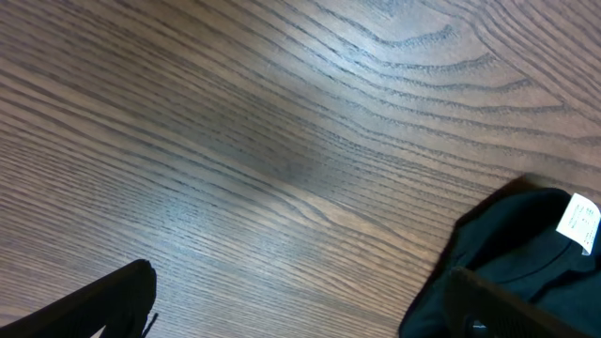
- How should the gripper move sideways to line up with the black fabric at [510, 247]: to the left or to the right?
- right
- left or right: which way should the white label at [578, 223] move to be centred horizontally in the shot?
- left
- Moving 4 cm along the pointing direction, do the gripper's fingertips undershoot the black fabric at [510, 247]?
- yes
